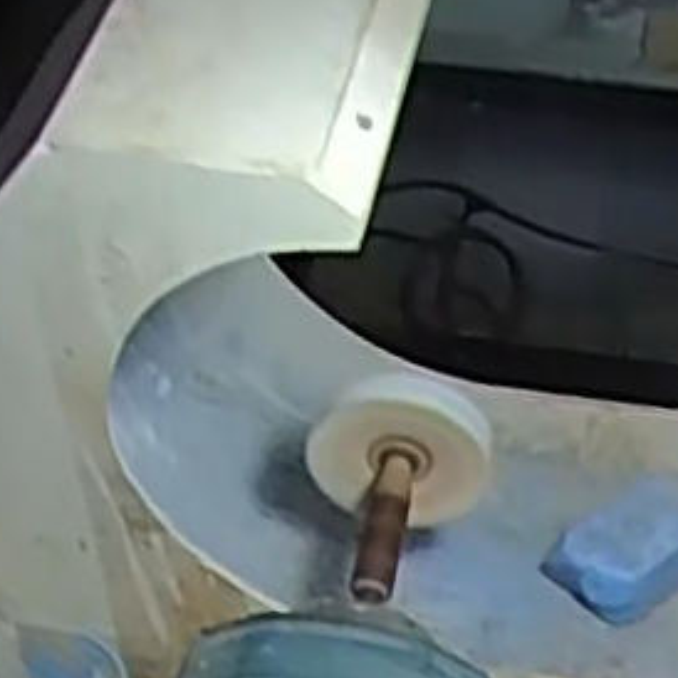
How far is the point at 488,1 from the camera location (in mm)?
1127

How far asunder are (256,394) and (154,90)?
31.7 cm

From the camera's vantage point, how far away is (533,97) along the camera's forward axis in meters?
1.127

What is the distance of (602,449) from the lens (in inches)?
31.35

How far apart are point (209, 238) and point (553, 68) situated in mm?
653

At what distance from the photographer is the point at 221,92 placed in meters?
0.516

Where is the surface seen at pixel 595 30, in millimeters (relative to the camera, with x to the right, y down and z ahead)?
(192, -229, 1156)

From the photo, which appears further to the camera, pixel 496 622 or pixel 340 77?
pixel 496 622

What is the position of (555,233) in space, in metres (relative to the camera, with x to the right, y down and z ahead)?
(0.265, -0.128, 1.867)

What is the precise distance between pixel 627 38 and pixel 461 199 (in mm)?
673

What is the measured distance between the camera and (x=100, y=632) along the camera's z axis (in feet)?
2.254

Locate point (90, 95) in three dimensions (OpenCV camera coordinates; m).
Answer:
(-0.084, -0.082, 0.525)

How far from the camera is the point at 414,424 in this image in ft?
2.172

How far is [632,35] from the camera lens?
1.162m

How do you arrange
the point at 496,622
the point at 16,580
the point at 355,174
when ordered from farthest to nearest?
1. the point at 496,622
2. the point at 16,580
3. the point at 355,174

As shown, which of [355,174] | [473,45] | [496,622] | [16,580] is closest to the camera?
[355,174]

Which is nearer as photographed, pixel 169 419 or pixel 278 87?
pixel 278 87

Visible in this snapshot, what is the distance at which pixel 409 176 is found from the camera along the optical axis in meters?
1.802

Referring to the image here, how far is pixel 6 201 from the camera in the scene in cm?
52.5

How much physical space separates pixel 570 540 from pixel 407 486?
0.364ft

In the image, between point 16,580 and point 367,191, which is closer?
point 367,191

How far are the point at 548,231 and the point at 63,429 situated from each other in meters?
1.322

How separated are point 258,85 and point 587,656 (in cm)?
35.9
